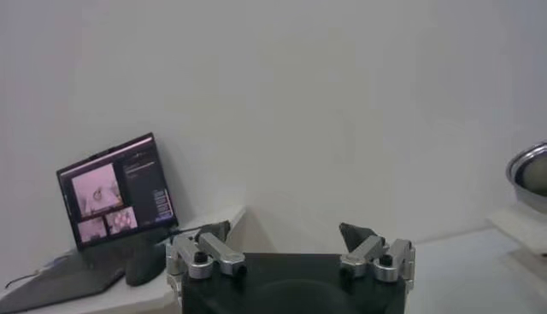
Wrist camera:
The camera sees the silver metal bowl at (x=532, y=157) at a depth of 0.390 m.
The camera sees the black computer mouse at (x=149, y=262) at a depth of 0.483 m.
